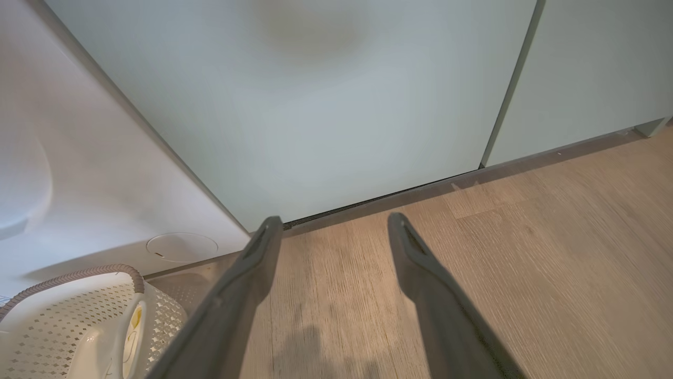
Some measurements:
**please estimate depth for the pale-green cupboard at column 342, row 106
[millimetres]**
about 291 millimetres

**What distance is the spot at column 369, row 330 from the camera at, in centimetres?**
about 40.6 centimetres

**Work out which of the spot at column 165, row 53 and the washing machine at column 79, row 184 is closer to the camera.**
the spot at column 165, row 53

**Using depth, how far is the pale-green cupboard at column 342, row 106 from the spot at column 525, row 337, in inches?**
about 16.4 inches

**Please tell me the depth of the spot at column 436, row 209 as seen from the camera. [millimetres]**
about 519 millimetres

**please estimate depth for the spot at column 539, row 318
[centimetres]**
about 37.4 centimetres

